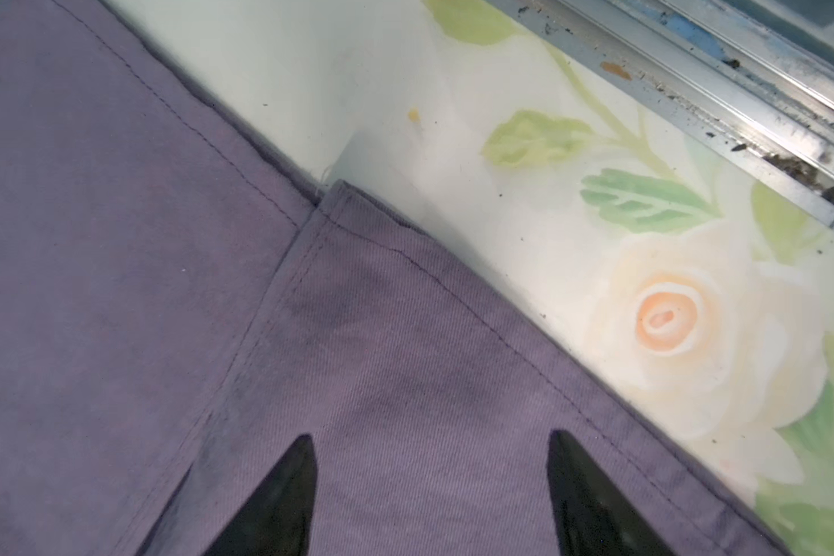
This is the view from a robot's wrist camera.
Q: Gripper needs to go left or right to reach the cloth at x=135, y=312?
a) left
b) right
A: a
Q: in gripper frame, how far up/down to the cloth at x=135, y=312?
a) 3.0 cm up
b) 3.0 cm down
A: b
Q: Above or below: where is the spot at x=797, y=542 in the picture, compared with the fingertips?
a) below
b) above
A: a
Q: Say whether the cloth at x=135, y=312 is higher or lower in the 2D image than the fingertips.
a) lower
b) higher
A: b
